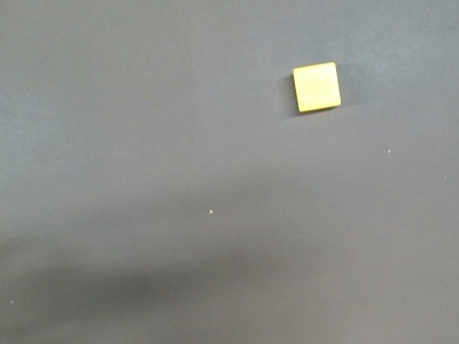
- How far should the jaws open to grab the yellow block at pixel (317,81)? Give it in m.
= 0.048
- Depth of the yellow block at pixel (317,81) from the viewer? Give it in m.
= 0.516
